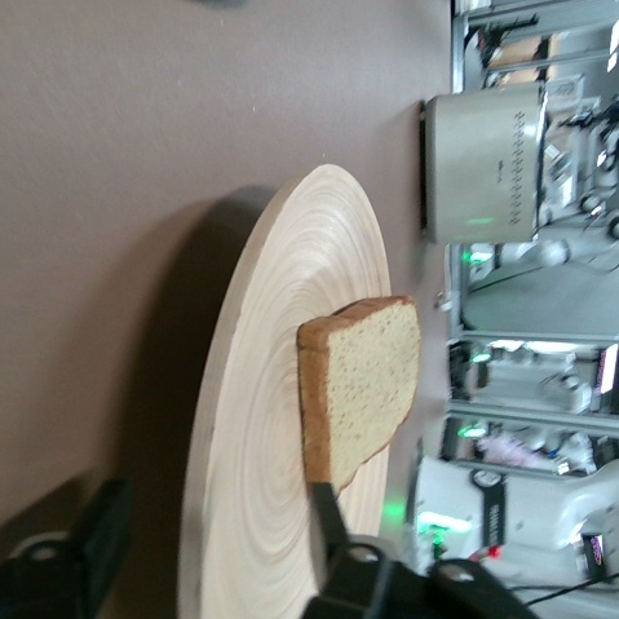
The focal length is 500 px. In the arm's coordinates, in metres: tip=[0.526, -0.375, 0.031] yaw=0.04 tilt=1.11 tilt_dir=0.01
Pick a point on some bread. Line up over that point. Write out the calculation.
Bread: pixel (359, 352)
Going straight down, the gripper lands at: (135, 485)
Offset right in the picture ≈ 0.157 m
Offset up in the picture ≈ 0.025 m
Picture right, in the arm's axes = (cos(yaw), sin(yaw)) = (cos(0.04), sin(0.04)) = (0.999, 0.040)
Picture up, in the arm's axes = (-sin(yaw), cos(yaw)) = (-0.040, 0.999)
Move = offset right × picture right + offset up × picture up = 0.157 × (0.999, 0.040) + 0.025 × (-0.040, 0.999) = (0.156, 0.031) m
Goal = tip + move = (0.526, -0.375) + (0.156, 0.031) = (0.682, -0.344) m
Length of the move = √(0.156² + 0.031²) = 0.159 m
Already lined up (within 0.02 m)? 0.159 ≥ 0.02, so no
